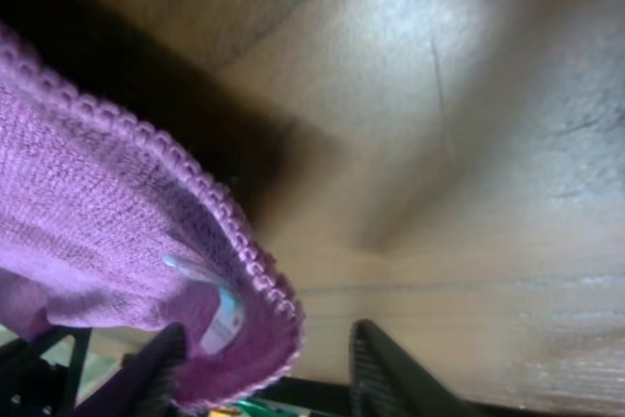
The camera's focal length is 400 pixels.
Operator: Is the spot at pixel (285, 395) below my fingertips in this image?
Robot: Yes.
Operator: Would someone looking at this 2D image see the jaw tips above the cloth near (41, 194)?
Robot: No.
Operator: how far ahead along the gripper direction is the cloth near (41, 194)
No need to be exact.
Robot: About 0.03 m.
